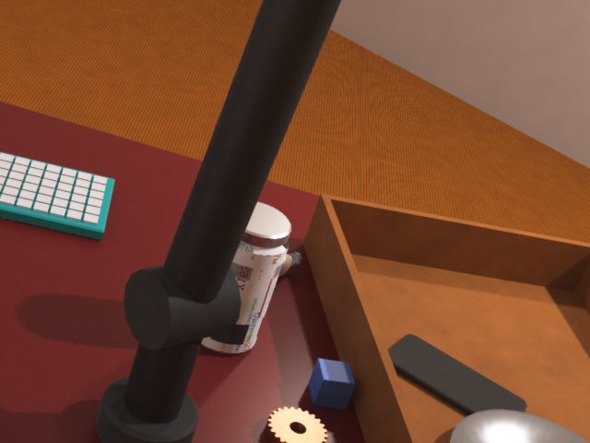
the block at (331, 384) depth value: 41.8 in
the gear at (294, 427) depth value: 40.4 in
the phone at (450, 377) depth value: 46.0 in
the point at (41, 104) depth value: 136.0 in
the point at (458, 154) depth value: 163.4 in
